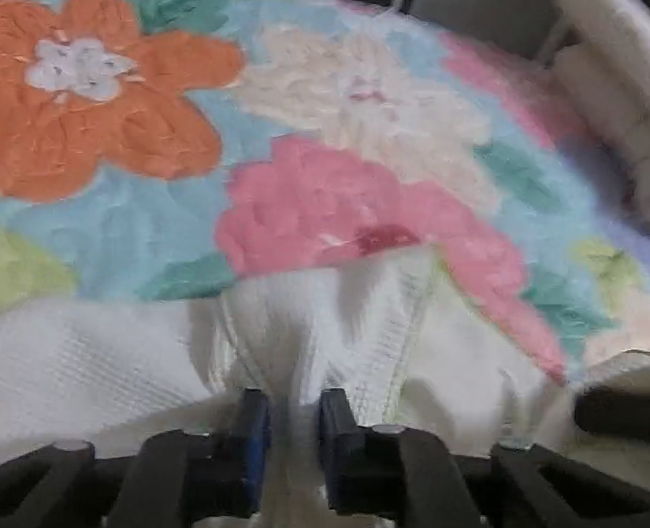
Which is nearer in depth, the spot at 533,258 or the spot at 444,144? spot at 533,258
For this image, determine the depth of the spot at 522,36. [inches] 40
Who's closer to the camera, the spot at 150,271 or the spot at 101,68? spot at 150,271
